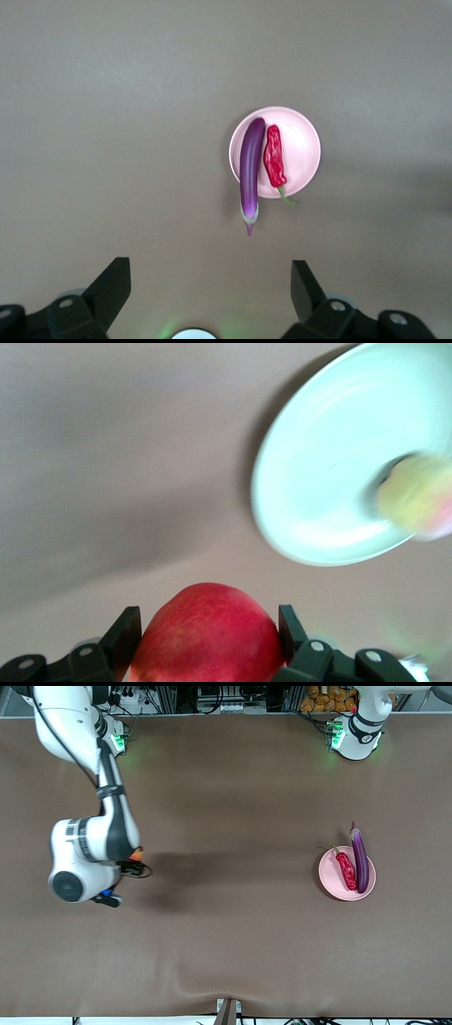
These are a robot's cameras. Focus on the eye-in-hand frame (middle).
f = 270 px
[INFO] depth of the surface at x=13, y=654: 0.345 m
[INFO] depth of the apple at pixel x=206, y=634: 0.115 m
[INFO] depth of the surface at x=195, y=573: 0.320 m
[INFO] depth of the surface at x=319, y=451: 0.252 m
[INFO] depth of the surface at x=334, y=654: 0.110 m
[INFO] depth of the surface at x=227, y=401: 0.221 m
